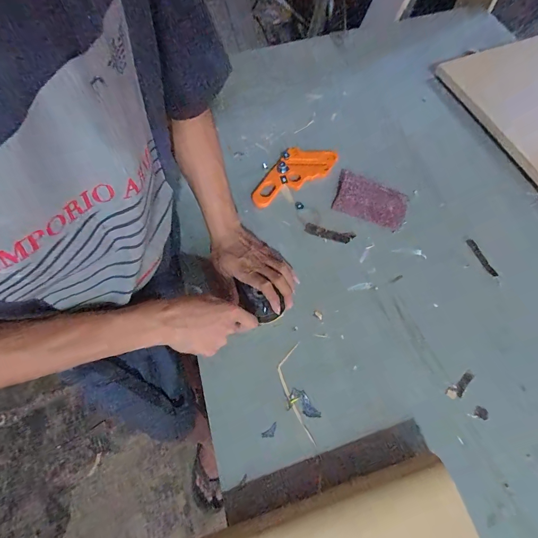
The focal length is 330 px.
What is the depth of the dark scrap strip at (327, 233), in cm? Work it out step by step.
Edge pixels: (304, 225), (355, 237)
Actual span ~ 9.0 cm
Span in the image = sqrt((355 - 304)**2 + (237 - 225)**2) = 52 px
Depth = focal length * actual span / span in the image = 330 * 9.0 / 52 = 57.1 cm
